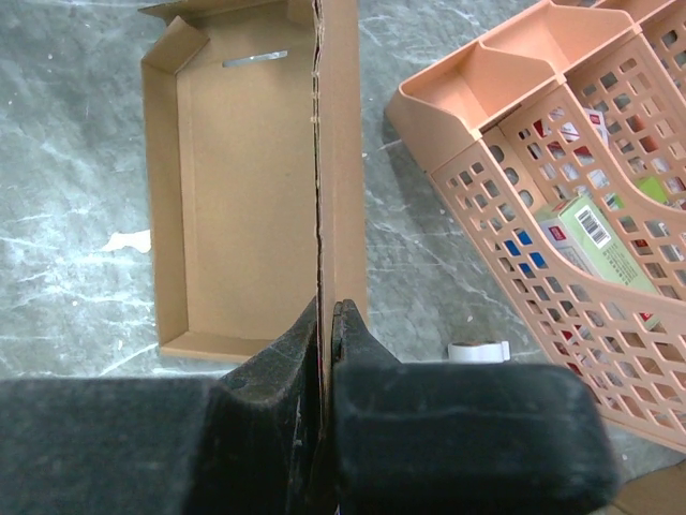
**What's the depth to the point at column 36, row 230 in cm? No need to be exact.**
~30 cm

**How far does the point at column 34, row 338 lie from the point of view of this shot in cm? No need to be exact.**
~29 cm

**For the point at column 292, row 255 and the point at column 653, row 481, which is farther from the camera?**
The point at column 653, row 481

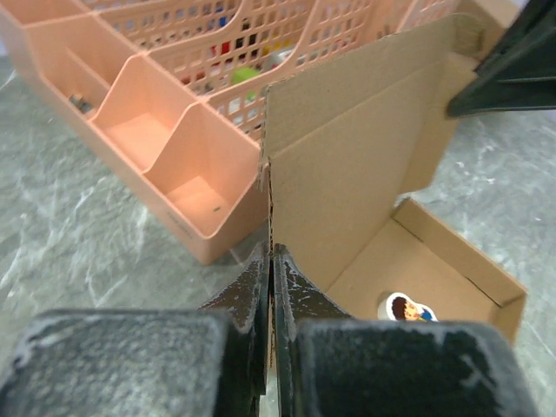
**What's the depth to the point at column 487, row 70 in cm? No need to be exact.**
~24 cm

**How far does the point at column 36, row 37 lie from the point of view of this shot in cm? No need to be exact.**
~30 cm

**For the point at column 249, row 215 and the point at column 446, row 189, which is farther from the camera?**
The point at column 446, row 189

